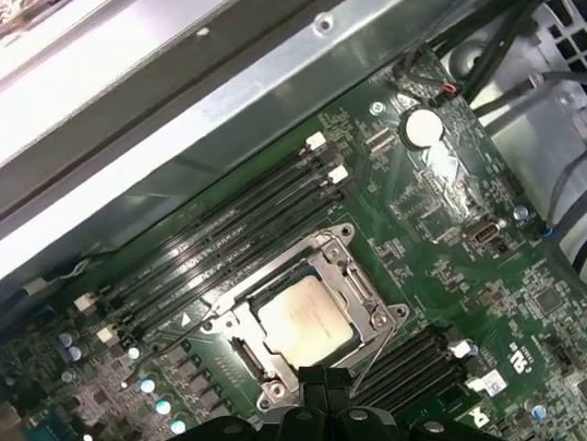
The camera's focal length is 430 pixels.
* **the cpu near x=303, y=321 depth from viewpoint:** 0.241m.
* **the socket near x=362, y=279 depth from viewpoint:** 0.243m.
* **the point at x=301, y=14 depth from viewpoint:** 0.092m.
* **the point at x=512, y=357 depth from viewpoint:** 0.252m.
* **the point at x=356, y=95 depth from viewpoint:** 0.242m.
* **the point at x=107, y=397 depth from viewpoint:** 0.251m.
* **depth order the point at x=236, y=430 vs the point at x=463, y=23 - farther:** The point at x=463, y=23.
